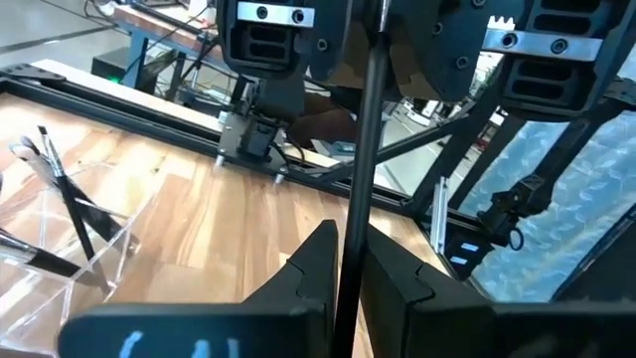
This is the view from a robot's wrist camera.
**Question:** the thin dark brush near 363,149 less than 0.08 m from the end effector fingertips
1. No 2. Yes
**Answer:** 2.

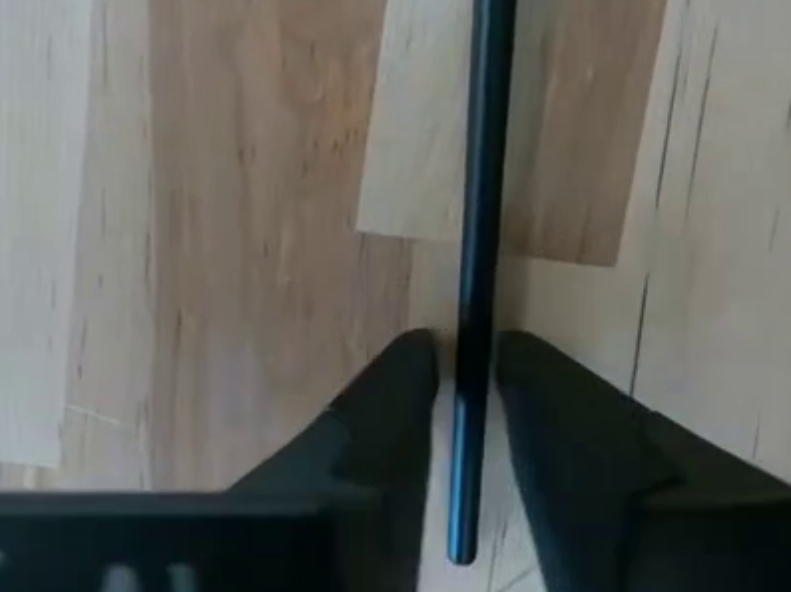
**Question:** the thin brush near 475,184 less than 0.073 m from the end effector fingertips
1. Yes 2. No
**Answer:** 1.

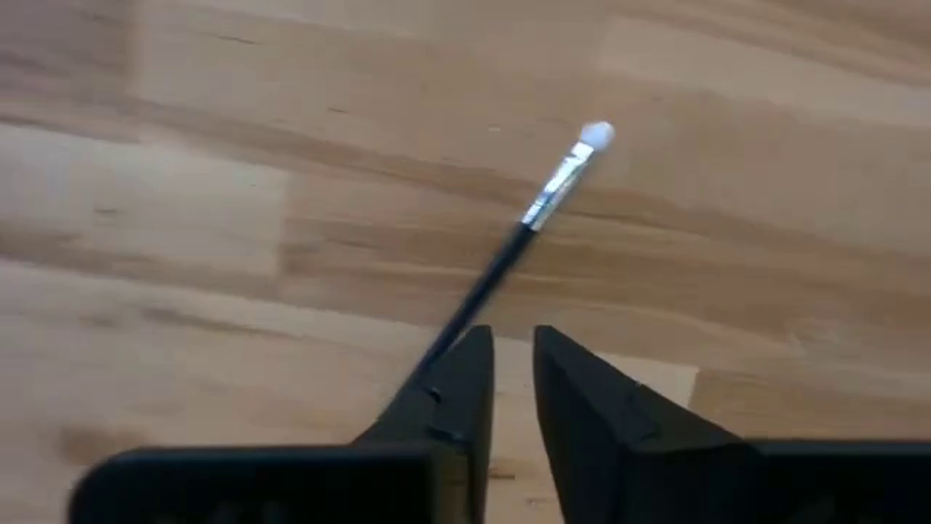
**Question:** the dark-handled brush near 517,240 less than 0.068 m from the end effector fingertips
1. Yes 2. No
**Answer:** 1.

